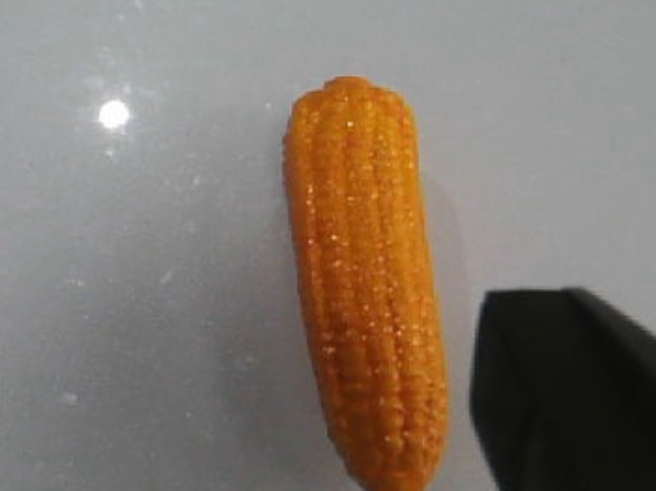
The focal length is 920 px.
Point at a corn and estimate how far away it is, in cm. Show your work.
Location: (363, 266)
Endpoints: (301, 304), (432, 287)
Apparent span = √((432 − 301)² + (304 − 287)²) = 132 px
True span ≈ 4.1 cm
Distance from the camera = focal length × true span / apparent span = 920 × 4.1 / 132 = 28.6 cm
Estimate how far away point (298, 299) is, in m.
0.327
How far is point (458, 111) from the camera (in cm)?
35.1
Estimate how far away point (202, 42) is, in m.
0.386
